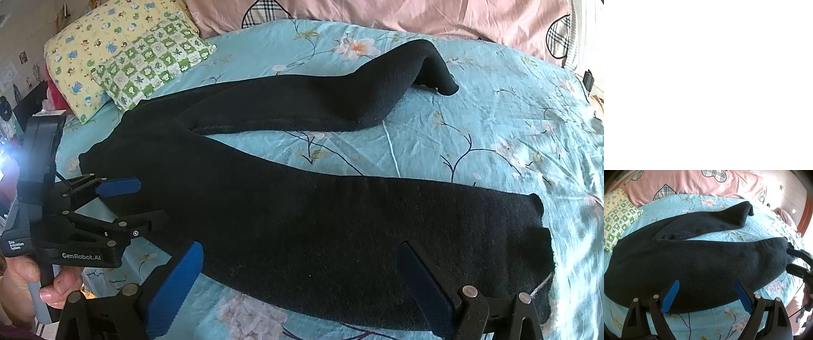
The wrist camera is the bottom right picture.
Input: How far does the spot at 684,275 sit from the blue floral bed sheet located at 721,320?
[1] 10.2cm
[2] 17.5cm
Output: [1]
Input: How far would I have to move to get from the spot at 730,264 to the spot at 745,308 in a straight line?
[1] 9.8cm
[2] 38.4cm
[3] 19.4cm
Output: [1]
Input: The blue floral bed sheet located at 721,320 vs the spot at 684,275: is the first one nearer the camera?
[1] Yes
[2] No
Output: [1]
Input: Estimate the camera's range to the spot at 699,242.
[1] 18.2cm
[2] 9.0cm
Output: [1]
